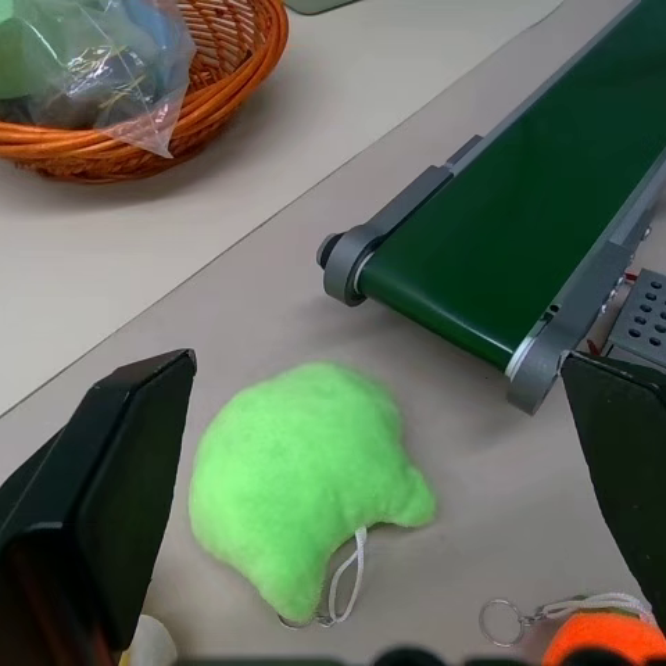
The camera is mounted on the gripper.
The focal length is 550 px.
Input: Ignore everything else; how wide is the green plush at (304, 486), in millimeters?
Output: 96 mm.
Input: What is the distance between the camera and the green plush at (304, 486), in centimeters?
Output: 20.7 cm.
